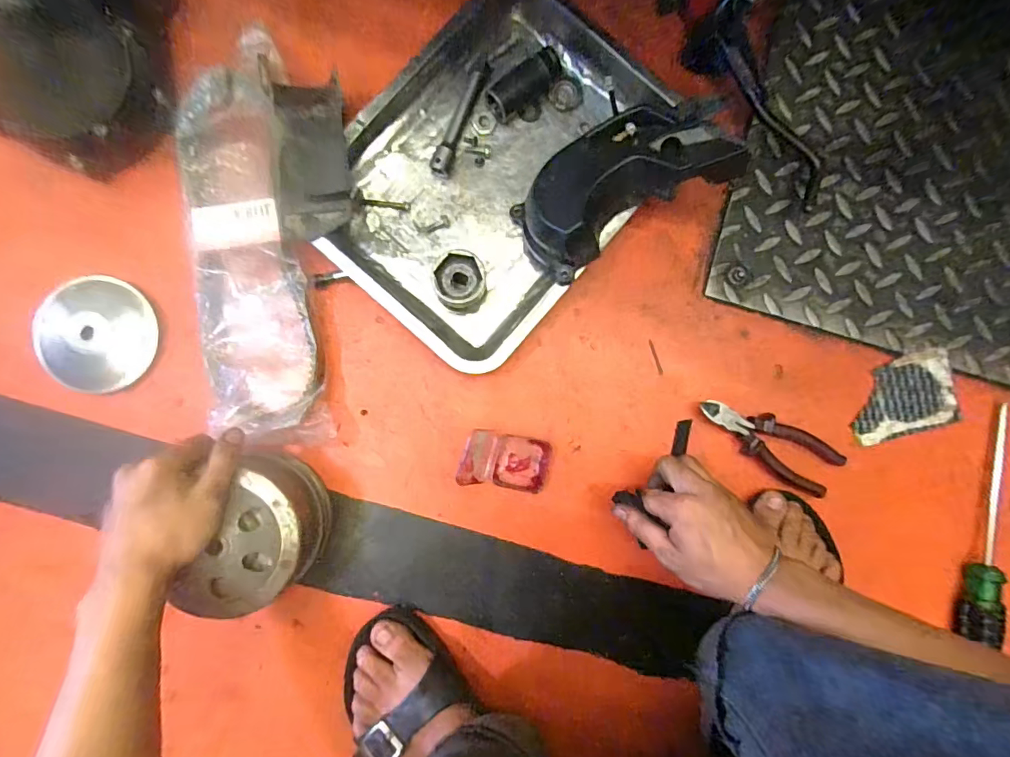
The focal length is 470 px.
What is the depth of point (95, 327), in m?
0.449
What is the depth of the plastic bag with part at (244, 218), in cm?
46.0
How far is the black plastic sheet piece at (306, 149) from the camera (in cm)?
44.4
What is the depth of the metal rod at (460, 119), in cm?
48.1
